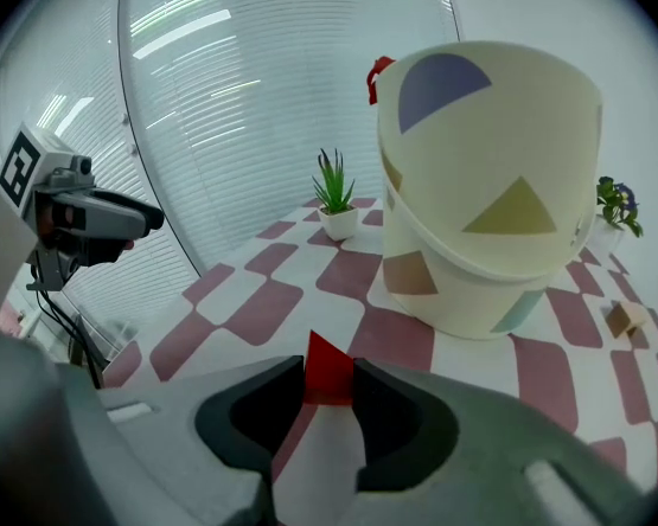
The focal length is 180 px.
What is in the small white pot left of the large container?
A spiky green plant

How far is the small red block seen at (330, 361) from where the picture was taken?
9.4 centimetres

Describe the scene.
A gripper holds a red pointed object above a table with a checkered cloth. A large cream container with colourful geometric shapes stands on the table, with potted plants and a small wooden block nearby. Another robot arm is at the left, and window blinds are in the background.

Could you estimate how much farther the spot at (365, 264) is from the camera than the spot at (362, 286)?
3.0 centimetres

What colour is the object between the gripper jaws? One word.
Red

